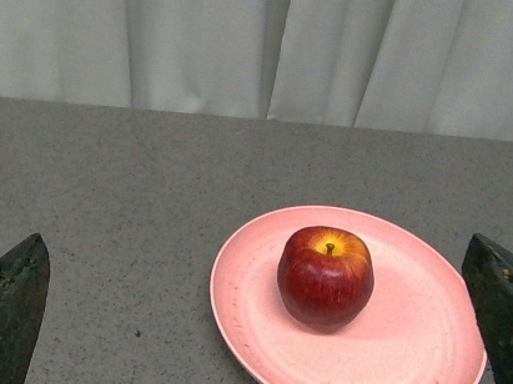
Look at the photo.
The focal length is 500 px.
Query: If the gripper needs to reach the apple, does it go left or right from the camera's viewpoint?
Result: right
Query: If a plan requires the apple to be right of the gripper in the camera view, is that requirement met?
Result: yes
